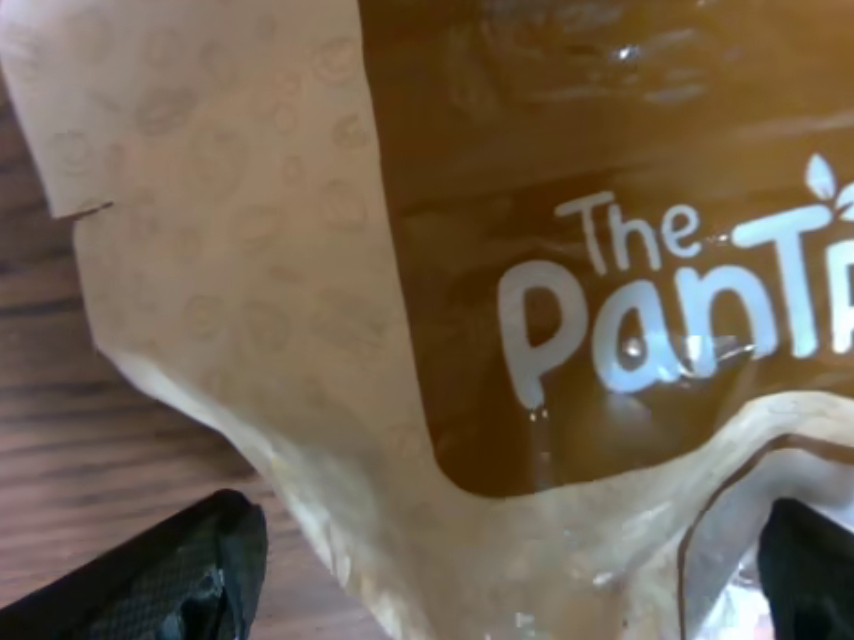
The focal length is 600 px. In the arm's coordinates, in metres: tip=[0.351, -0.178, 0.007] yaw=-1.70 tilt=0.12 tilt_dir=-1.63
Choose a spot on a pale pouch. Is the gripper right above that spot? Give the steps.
Pale pouch: pixel (190, 86)
Spot straight below the gripper: (501, 524)
Gap right in the picture ≈ -0.039 m
Gap up in the picture ≈ 0.066 m
Picture right, in the arm's axes = (cos(yaw), sin(yaw)) = (cos(-1.70), sin(-1.70)) = (-0.129, -0.992)
Picture up, in the arm's axes = (-sin(yaw), cos(yaw)) = (0.992, -0.129)
Move = gap right * picture right + gap up * picture up = -0.039 * (-0.129, -0.992) + 0.066 * (0.992, -0.129) = (0.071, 0.030) m
Goal = tip + move = (0.351, -0.178) + (0.071, 0.030) = (0.422, -0.148) m
Distance to move = sqrt(0.071^2 + 0.030^2) = 0.077 m
Lined up (within 0.02 m)? 0.077 >= 0.02, so no
